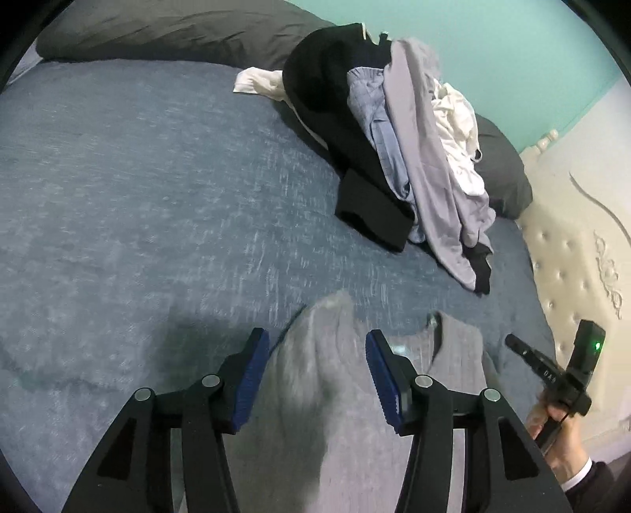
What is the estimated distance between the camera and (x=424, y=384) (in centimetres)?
7.2

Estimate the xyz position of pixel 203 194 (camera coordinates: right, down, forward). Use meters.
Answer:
(-0.111, -0.072, 0.209)

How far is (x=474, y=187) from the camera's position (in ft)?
1.110

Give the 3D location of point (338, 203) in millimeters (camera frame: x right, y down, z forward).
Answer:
(27, -82, 291)

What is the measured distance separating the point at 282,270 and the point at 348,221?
119 mm

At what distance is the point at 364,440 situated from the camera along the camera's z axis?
0.555 ft

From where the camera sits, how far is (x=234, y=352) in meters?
0.165

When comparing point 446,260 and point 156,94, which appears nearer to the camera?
point 156,94

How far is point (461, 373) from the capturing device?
26.3cm

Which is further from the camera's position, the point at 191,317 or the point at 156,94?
the point at 156,94

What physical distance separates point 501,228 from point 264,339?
3.502 feet

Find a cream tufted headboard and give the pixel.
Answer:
(576, 252)

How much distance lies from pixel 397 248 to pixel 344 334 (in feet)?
0.512

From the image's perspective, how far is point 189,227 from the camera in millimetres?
189

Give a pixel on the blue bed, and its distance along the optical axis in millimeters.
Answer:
(157, 220), 176 millimeters

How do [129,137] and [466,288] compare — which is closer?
[129,137]

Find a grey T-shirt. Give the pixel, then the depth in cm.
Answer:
(339, 398), 17.9 cm

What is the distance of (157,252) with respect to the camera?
166 millimetres

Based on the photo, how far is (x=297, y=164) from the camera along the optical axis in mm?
294

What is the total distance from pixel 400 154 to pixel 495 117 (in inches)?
39.27
